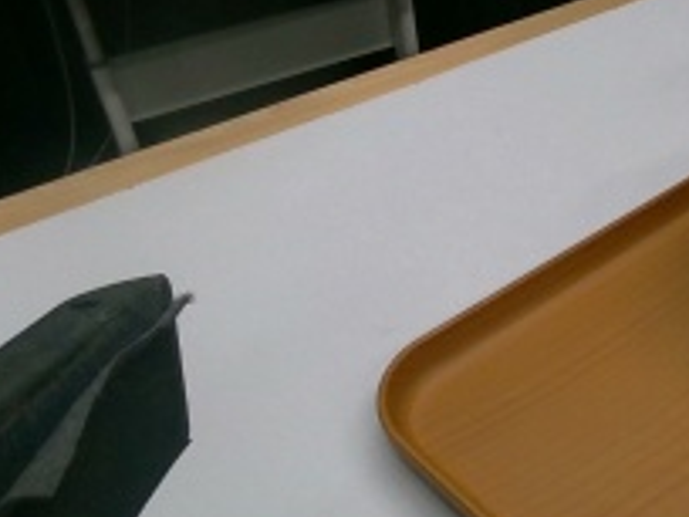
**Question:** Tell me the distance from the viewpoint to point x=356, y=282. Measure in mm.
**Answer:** approximately 321 mm

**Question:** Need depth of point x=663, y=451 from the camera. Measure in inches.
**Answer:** approximately 8.3 in

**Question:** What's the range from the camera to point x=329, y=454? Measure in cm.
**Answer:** approximately 24.3 cm

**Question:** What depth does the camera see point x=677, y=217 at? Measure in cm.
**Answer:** approximately 30.9 cm

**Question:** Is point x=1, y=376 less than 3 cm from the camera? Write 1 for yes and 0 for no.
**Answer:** 0

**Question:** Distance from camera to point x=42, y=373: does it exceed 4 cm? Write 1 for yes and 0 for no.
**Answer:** 1

